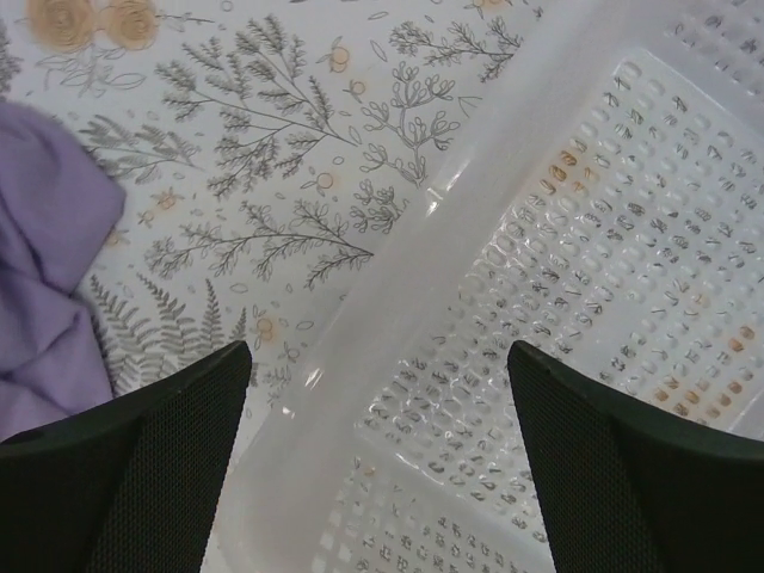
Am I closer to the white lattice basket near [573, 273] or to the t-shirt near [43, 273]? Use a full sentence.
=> Comparing distances from the fingertips to the white lattice basket near [573, 273] and to the t-shirt near [43, 273], the shorter one belongs to the white lattice basket.
